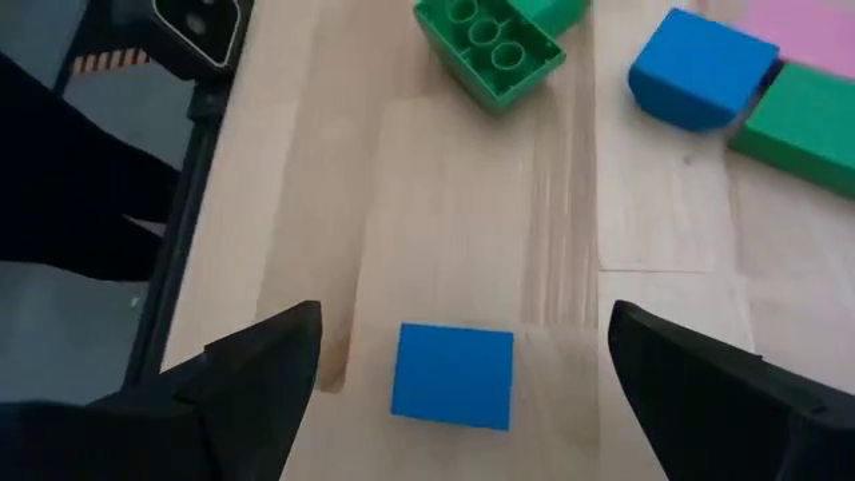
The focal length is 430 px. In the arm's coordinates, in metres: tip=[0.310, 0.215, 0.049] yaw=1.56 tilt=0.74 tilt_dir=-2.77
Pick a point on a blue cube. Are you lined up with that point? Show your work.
Blue cube: pixel (454, 378)
Going straight down, the gripper lands at: (494, 331)
Gap right in the image ≈ -0.014 m
Gap up in the image ≈ -0.015 m
Image right, in the arm's axes = (cos(yaw), sin(yaw)) = (cos(1.56), sin(1.56)) = (0.011, 1.000)
Image up, in the arm's axes = (-sin(yaw), cos(yaw)) = (-1.000, 0.011)
Move = gap right * image right + gap up * image up = -0.014 * (0.011, 1.000) + (-0.015) * (-1.000, 0.011) = (0.015, -0.014) m
Target = tip + move = (0.310, 0.215) + (0.015, -0.014) = (0.325, 0.201) m
Distance to move = sqrt(0.015^2 + (-0.014)^2) = 0.021 m
Lined up (within 0.02 m)? 0.021 >= 0.02, so no
